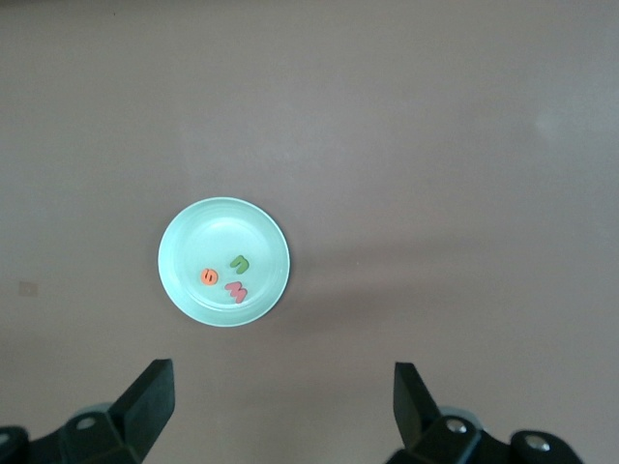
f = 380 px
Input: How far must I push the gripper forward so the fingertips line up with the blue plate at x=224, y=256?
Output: Looks like 422 millimeters.
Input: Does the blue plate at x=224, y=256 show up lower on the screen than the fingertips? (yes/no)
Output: No.
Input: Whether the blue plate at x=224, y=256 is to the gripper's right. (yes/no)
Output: no
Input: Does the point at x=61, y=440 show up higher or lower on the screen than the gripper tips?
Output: The point at x=61, y=440 is lower in the picture.
